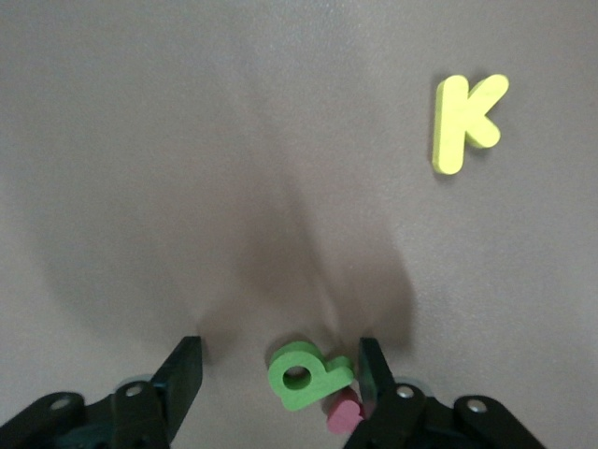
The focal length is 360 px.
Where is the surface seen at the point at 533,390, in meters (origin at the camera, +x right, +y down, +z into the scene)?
(0.094, 0.066, 0.145)

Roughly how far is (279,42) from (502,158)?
9.1cm

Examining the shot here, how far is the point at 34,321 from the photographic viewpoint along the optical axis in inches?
6.03

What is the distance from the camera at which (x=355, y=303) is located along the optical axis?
14.3cm

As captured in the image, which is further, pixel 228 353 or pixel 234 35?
pixel 228 353

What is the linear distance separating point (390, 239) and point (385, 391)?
0.05 m

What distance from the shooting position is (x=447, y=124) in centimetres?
12.4

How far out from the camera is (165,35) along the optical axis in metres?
0.13

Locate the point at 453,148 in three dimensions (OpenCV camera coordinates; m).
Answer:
(0.052, -0.028, 0.125)

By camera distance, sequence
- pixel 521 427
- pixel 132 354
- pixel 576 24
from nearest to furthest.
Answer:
pixel 521 427, pixel 576 24, pixel 132 354

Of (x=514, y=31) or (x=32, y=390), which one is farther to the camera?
(x=32, y=390)

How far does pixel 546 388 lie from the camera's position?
14.5cm

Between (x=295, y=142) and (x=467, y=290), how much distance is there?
8.7cm

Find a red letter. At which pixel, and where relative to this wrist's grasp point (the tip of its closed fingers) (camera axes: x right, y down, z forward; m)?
(342,412), offset (0.027, 0.012, -0.019)

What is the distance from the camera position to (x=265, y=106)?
0.13m

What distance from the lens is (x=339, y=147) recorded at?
134mm

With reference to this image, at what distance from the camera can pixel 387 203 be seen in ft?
0.45

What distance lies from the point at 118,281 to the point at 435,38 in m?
0.15
